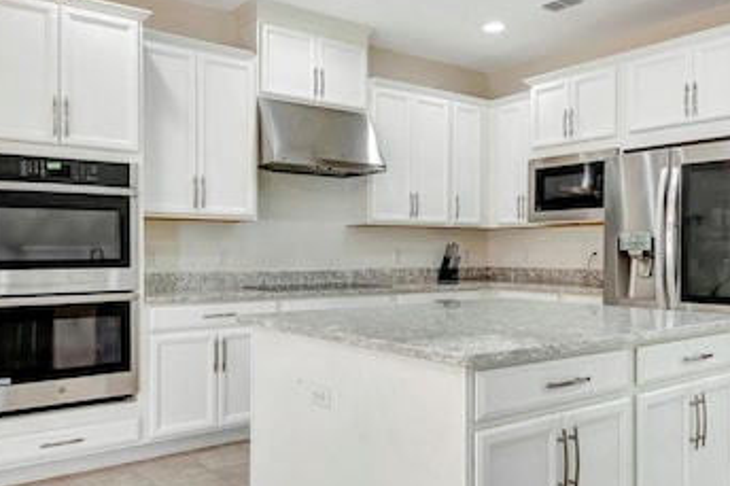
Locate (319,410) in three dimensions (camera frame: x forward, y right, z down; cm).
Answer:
(221, -15, 56)

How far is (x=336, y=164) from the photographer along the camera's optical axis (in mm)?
4521

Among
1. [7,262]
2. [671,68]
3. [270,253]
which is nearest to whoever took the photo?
[7,262]

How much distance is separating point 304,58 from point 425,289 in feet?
6.00

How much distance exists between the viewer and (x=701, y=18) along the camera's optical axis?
4550 mm

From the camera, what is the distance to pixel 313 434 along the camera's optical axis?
2.25 m

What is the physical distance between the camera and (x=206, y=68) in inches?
165

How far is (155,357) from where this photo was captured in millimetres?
3695

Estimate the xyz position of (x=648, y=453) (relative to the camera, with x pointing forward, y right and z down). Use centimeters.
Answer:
(212, 92, 69)

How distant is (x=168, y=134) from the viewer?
4009 mm

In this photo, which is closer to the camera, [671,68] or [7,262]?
[7,262]

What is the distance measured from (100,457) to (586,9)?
4.07 metres

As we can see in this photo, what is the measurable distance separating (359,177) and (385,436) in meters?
3.43

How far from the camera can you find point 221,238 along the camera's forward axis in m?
4.59

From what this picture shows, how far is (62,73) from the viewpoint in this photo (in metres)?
3.45

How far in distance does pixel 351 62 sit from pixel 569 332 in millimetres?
3278

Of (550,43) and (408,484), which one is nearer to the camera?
(408,484)

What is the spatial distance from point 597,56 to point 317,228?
2.56m

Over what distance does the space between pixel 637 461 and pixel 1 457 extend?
2869mm

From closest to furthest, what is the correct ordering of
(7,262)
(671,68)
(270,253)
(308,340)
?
(308,340) → (7,262) → (671,68) → (270,253)

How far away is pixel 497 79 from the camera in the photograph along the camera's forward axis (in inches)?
242

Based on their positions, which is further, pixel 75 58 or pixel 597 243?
pixel 597 243

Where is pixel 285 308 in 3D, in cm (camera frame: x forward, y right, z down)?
(415, -49, 41)
